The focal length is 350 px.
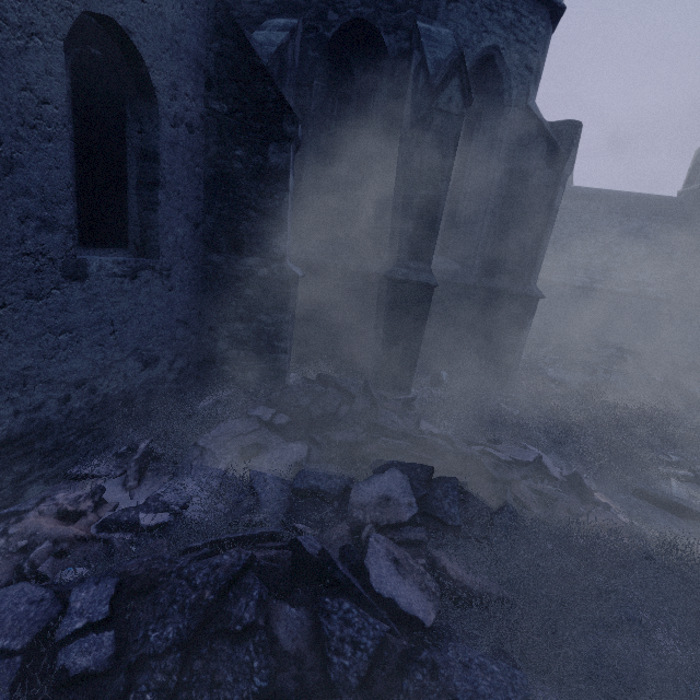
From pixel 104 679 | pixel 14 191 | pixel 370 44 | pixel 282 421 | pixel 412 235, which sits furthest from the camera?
pixel 370 44

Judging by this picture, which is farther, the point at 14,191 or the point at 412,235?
the point at 412,235

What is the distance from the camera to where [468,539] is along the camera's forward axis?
10.2ft

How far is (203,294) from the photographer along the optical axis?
4875 mm

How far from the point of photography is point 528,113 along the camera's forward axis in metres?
6.87

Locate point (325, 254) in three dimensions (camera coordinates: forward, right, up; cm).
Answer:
(689, -48, 188)

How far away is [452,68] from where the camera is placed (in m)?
4.70

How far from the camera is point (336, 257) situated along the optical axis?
6.78 metres

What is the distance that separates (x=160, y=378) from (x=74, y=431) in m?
1.14

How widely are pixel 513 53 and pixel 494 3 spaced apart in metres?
0.83

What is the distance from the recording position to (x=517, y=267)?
730cm

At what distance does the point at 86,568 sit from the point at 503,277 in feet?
25.6

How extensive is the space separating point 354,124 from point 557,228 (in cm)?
1909

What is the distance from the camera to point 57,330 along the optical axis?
304 cm

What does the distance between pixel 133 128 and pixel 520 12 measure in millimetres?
6932

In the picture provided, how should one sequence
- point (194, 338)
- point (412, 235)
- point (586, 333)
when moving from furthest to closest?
1. point (586, 333)
2. point (412, 235)
3. point (194, 338)

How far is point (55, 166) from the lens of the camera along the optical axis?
2.76 metres

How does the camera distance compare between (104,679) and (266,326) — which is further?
(266,326)

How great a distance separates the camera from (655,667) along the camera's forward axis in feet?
7.80

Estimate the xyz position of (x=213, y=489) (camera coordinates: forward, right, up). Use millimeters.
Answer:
(3141, -1222, -1251)

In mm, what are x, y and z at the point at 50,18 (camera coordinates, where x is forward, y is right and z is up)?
(2535, -2167, 2404)

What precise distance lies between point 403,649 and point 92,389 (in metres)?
3.52

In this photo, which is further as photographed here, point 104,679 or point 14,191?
point 14,191
